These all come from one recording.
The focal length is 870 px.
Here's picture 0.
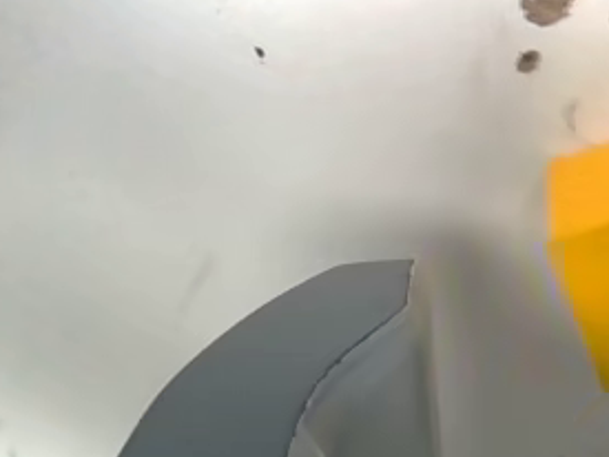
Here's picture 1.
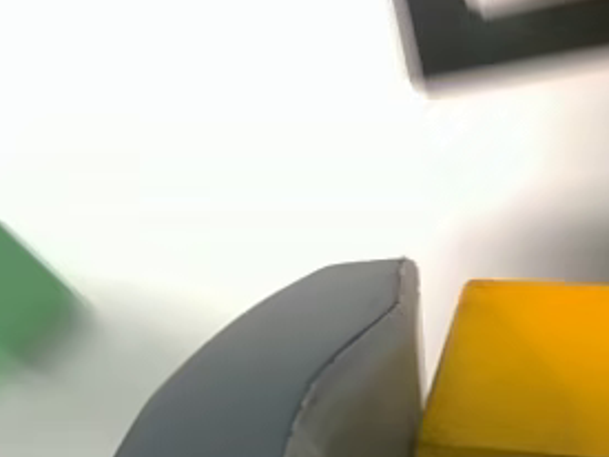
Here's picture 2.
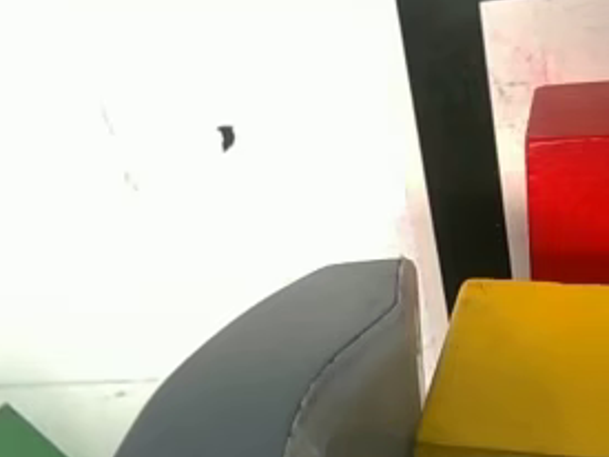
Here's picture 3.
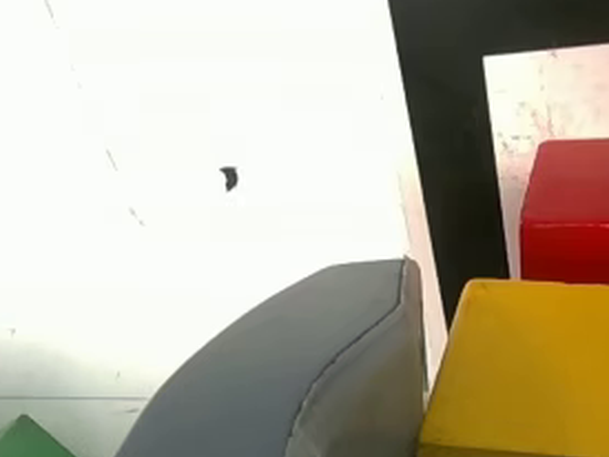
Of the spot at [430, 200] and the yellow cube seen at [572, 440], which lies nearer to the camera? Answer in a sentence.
Looking at the spot at [430, 200] and the yellow cube seen at [572, 440], what sits nearer the lens is the yellow cube seen at [572, 440].

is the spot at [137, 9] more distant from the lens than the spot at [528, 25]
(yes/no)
yes

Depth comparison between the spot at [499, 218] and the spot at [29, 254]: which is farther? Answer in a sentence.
Ranking the spot at [499, 218] and the spot at [29, 254] by depth, the farther comes out as the spot at [29, 254].

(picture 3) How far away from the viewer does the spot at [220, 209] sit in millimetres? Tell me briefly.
The spot at [220, 209] sits 224 mm from the camera.

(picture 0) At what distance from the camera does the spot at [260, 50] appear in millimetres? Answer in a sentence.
Seen from the camera, the spot at [260, 50] lies at a depth of 204 mm.

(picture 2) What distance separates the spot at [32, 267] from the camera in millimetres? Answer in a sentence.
The camera is separated from the spot at [32, 267] by 255 mm.

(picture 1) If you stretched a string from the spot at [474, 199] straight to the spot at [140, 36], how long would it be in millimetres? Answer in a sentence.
Measured point to point, the spot at [474, 199] and the spot at [140, 36] are 103 mm apart.

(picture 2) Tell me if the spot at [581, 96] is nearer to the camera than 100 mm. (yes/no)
no

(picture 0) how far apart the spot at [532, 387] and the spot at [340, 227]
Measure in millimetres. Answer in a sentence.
As the crow flies, the spot at [532, 387] to the spot at [340, 227] is 69 mm.

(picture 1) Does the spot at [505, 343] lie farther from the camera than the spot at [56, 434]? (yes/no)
no

